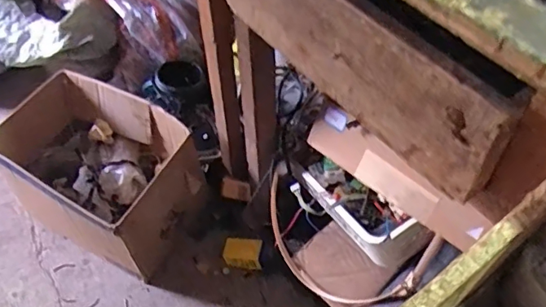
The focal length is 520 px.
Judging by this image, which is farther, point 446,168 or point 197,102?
point 197,102

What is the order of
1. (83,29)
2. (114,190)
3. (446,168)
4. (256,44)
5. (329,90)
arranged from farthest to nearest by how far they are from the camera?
(83,29) → (114,190) → (256,44) → (329,90) → (446,168)

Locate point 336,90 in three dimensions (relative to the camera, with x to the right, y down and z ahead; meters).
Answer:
(0.069, -0.069, 0.568)

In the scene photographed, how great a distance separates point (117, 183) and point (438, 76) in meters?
0.813

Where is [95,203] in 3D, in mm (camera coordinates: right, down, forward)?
(-360, 103, 1061)

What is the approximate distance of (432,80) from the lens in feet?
1.436

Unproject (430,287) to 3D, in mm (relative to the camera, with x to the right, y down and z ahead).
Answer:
(98, 83, 324)

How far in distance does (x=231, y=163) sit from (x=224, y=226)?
151mm

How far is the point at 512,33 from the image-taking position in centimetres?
32.8

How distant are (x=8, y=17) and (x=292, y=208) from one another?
31.76 inches

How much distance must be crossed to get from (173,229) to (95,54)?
1.596ft

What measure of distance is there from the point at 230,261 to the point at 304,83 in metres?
0.404

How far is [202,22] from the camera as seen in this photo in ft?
2.869

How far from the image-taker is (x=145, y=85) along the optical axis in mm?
1328

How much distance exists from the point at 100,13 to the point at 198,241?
58.8 cm

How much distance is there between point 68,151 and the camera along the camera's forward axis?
1.141 meters

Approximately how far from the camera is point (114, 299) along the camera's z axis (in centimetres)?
108.0

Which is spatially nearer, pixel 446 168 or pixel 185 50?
pixel 446 168

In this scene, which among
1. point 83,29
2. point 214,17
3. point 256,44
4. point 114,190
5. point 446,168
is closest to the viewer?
point 446,168

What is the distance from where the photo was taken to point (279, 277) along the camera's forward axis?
105.9 centimetres

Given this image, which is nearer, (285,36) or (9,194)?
(285,36)

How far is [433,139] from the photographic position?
0.477m

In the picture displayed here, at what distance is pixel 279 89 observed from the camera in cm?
100.8
